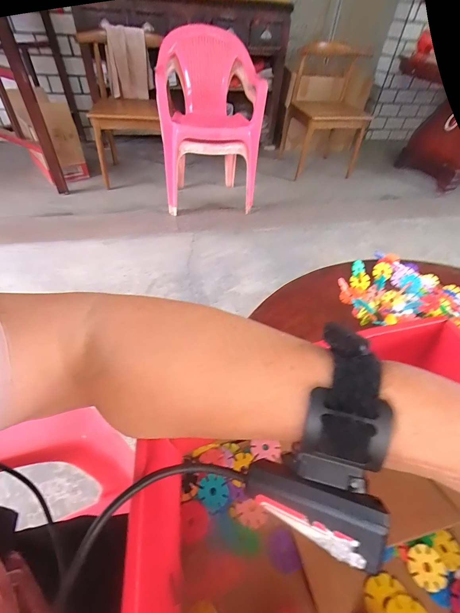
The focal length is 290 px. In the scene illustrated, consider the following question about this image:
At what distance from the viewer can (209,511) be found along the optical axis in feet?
0.945

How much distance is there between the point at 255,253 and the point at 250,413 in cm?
135.1

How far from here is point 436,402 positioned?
0.399 feet

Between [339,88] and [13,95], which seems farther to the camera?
[339,88]

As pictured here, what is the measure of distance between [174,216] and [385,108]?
194.8 cm

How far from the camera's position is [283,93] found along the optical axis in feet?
6.784

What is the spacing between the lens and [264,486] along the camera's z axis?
0.156 metres

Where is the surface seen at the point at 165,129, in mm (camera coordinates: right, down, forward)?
(-323, -887, 1456)

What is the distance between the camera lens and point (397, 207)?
6.097ft

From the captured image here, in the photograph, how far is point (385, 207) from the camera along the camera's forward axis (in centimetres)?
184.7

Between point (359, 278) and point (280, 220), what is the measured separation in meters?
1.277

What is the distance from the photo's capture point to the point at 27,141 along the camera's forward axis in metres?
1.514

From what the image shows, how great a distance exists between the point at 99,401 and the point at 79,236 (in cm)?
163.3

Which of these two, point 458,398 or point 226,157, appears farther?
point 226,157

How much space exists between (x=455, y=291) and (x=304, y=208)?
1362 mm

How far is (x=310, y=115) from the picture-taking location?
1888mm

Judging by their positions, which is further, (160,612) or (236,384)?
(160,612)

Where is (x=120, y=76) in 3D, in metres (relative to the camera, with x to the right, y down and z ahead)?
(-0.694, -1.452, 1.839)

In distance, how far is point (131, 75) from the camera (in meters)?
1.848

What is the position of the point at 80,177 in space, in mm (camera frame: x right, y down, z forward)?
(-921, -794, 1793)

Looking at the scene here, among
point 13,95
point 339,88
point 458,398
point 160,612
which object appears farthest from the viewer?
point 339,88

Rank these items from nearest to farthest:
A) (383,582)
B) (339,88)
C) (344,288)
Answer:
(383,582), (344,288), (339,88)

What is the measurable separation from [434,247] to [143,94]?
1.965m
